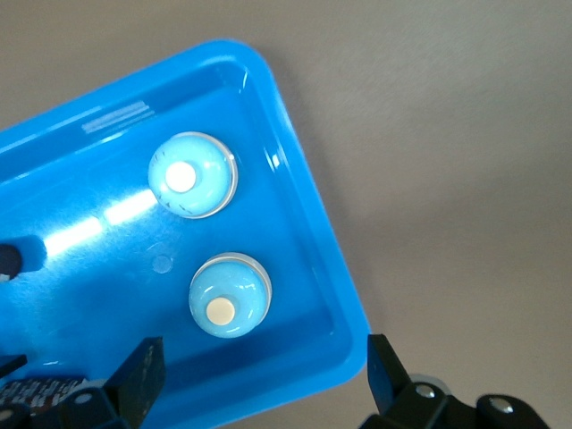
Does the bells stretch wider than 5 inches? True or false? Answer: false
How far does the bells lie from the point of view of this shot? Answer: about 9.0 inches
